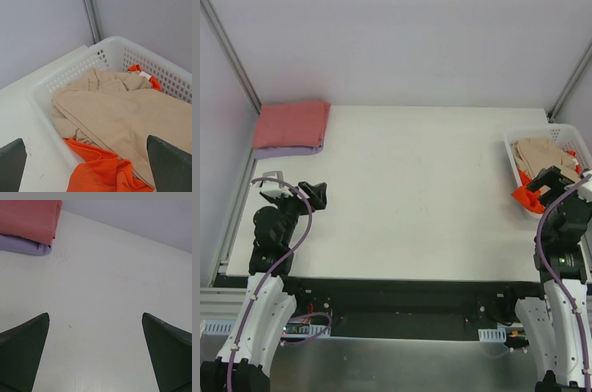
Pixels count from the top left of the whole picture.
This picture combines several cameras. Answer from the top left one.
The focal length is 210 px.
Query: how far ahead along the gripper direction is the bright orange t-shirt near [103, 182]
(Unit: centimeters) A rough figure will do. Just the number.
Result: 4
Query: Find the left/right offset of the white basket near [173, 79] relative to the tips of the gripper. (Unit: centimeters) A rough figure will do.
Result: right by 16
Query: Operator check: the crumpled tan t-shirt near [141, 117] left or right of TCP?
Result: right
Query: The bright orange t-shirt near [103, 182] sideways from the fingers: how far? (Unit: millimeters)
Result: right by 25
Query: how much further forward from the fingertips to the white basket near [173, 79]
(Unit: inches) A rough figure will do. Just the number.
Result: 9
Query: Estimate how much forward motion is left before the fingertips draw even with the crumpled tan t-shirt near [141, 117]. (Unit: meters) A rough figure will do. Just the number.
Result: 0.14
